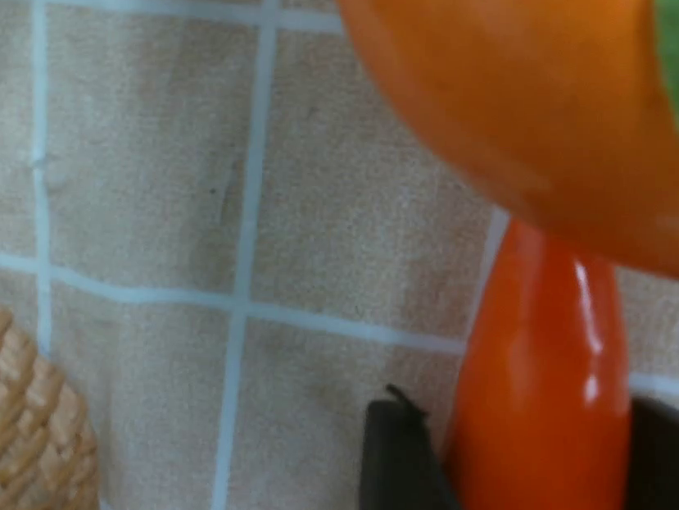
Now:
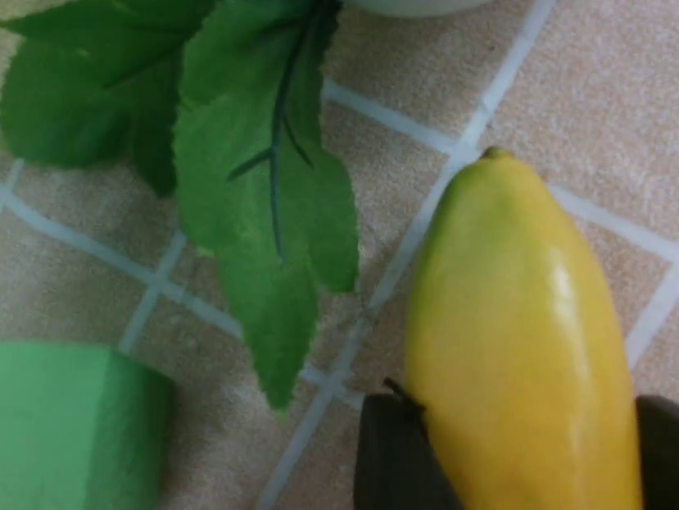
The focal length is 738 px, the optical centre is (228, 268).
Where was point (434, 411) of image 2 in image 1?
moved
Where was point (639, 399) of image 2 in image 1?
on the gripper
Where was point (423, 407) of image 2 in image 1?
on the gripper
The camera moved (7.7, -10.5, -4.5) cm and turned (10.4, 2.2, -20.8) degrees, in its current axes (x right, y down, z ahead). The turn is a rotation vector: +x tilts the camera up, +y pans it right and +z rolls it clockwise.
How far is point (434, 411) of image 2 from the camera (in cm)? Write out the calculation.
Match in image 1: it moved, so can't triangulate
Depth by eye ≈ 10.1 cm
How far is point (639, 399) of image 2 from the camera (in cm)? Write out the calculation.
Match in image 1: it moves with the camera, so can't triangulate
Depth by eye ≈ 10.2 cm
